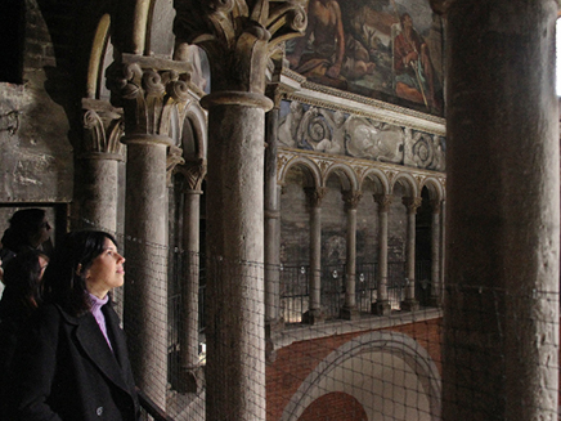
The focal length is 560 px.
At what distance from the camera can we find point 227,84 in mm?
3642

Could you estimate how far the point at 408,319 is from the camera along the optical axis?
12516mm

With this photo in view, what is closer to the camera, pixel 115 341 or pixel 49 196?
pixel 115 341

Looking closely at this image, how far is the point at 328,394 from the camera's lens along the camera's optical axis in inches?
472

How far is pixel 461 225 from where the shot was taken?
6.57 ft

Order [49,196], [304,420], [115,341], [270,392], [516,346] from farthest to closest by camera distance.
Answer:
[304,420]
[270,392]
[49,196]
[115,341]
[516,346]

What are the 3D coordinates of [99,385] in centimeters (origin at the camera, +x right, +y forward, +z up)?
(-71, 228, -69)

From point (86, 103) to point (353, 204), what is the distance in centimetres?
679

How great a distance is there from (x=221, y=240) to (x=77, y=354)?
143 cm

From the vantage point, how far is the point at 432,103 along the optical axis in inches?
563

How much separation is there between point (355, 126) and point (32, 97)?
7.21 metres

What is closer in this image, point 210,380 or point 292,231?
point 210,380

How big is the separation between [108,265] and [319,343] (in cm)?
854

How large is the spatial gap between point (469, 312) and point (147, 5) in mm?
4423

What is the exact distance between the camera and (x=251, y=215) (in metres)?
3.57

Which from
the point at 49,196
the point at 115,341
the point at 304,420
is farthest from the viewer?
the point at 304,420

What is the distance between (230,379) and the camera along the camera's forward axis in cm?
348

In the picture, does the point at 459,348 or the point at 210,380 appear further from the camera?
the point at 210,380

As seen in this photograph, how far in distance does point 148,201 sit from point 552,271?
163 inches

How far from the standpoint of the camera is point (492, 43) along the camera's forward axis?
197 centimetres

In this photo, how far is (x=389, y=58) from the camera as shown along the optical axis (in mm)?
13200

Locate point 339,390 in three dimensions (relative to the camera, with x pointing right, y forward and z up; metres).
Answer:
(1.22, 11.62, -3.75)

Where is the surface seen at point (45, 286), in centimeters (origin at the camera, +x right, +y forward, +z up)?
(-93, 233, -30)
